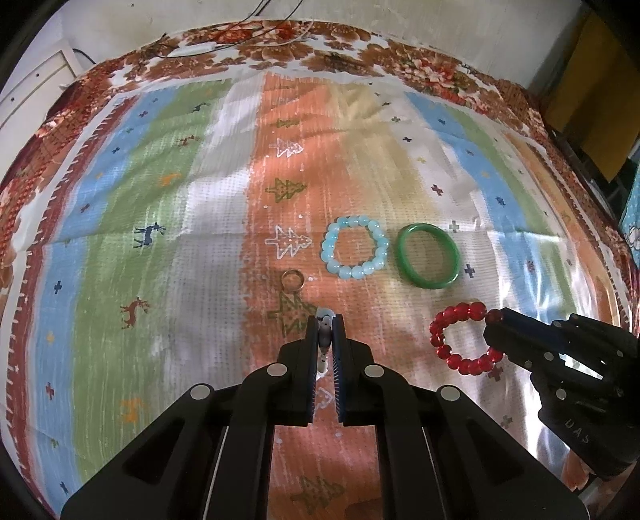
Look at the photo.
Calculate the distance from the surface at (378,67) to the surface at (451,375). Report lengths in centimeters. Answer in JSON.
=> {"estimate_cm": 70.3}
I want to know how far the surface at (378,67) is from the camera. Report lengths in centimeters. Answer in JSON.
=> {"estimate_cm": 49.5}
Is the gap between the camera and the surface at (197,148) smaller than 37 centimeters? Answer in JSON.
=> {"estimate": true}
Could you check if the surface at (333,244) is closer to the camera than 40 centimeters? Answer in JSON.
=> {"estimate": true}
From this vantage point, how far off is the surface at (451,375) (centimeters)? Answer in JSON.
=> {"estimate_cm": 18.2}
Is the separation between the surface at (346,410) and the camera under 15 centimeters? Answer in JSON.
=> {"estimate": true}
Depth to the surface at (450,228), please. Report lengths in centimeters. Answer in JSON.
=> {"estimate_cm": 25.8}
